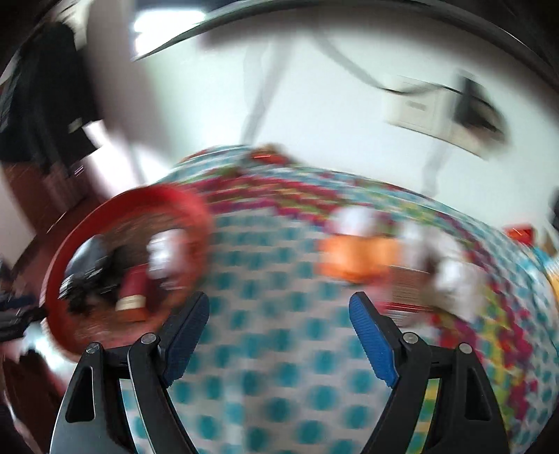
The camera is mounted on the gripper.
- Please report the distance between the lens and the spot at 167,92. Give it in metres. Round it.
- roughly 0.44 metres
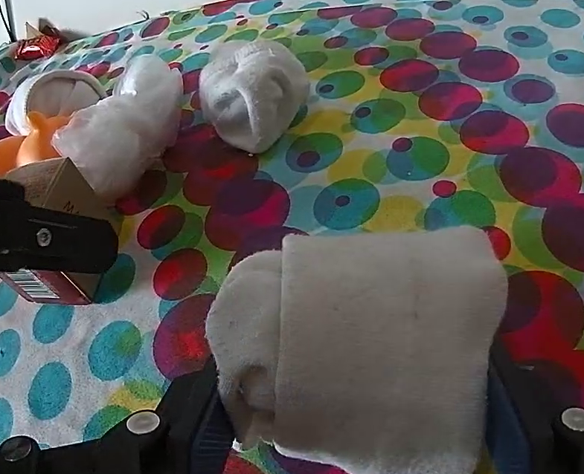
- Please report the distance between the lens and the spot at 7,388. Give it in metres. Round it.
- roughly 0.16 metres
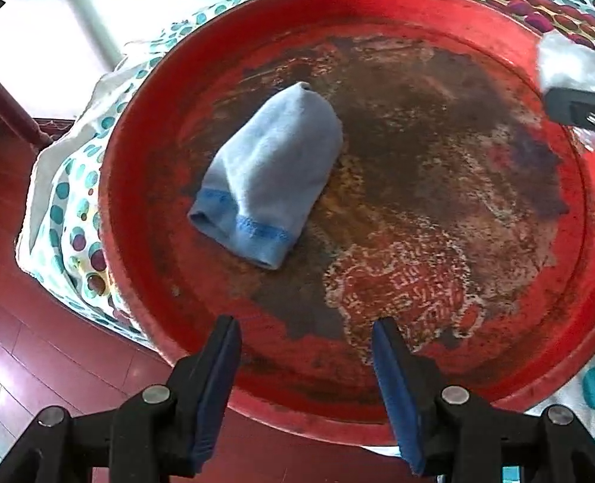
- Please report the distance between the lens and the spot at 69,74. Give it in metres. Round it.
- roughly 0.83 metres
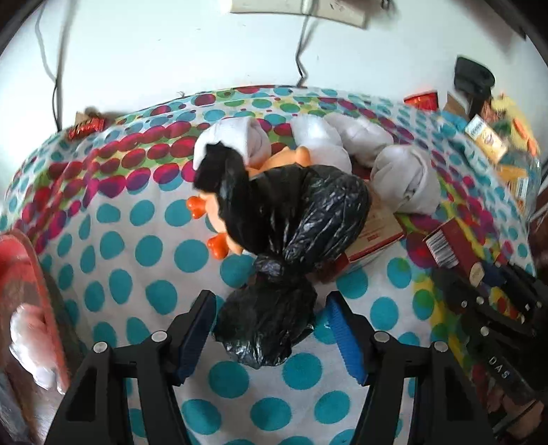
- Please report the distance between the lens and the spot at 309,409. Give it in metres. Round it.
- roughly 0.09 metres
